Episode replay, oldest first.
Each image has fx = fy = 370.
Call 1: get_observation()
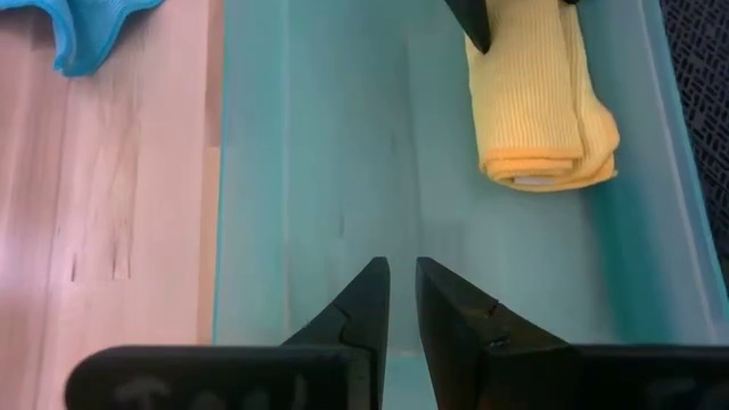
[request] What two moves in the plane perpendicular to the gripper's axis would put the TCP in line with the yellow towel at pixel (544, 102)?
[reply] 0.079m right, then 0.040m up
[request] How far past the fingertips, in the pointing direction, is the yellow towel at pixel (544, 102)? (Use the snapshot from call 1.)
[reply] 0.092m
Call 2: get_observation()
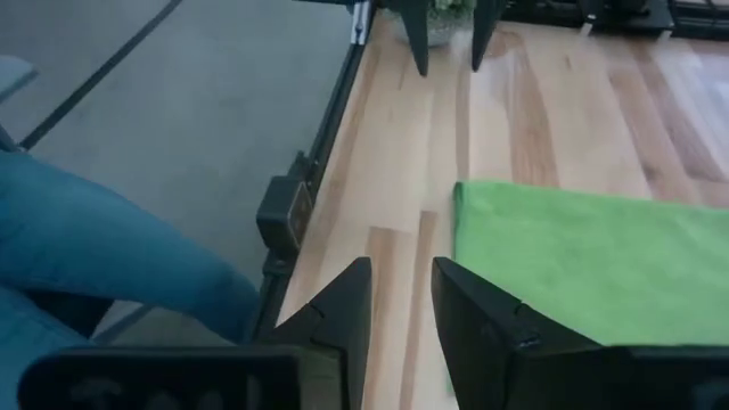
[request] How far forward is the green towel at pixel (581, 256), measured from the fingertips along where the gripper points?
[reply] 0.186m
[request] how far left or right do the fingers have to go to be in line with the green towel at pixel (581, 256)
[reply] 0.177m right
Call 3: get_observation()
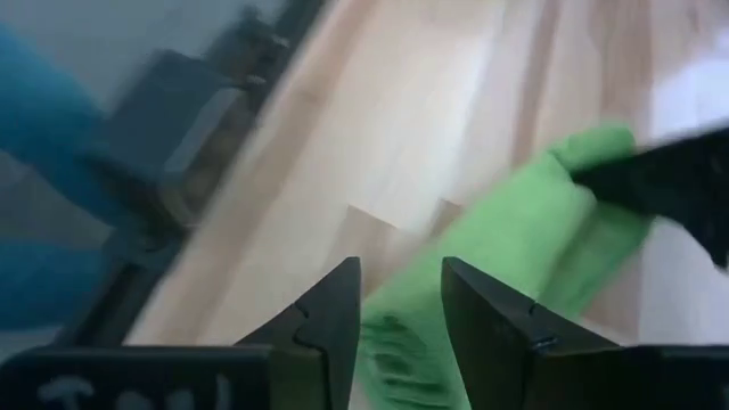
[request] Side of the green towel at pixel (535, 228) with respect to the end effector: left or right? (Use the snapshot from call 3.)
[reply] right
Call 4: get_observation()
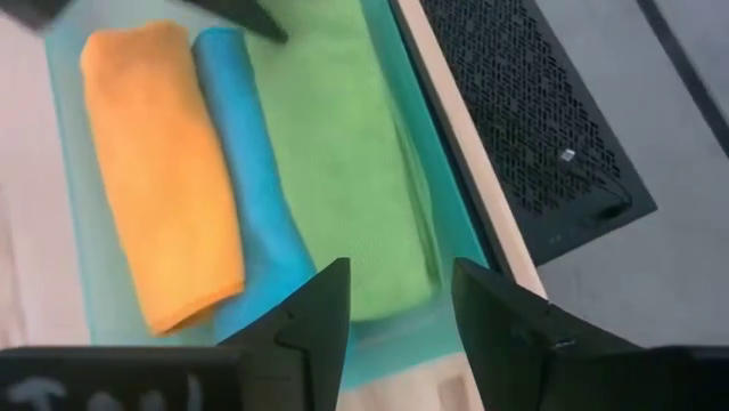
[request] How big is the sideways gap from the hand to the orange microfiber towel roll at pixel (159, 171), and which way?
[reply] 0.130m left
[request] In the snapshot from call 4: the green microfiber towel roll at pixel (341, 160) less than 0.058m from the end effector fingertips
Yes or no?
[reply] no
